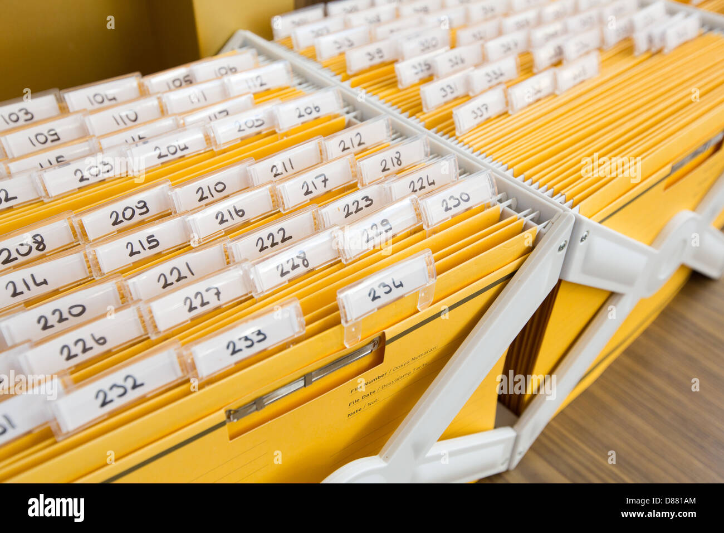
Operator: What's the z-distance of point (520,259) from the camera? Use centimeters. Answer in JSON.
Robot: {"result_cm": 35.8}
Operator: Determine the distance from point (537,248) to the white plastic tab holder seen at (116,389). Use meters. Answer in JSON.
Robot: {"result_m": 0.186}
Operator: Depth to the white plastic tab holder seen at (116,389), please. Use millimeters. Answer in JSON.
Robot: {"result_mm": 284}
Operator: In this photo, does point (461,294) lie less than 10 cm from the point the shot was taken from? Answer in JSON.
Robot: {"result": false}
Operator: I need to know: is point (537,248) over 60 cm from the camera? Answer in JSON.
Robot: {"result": false}
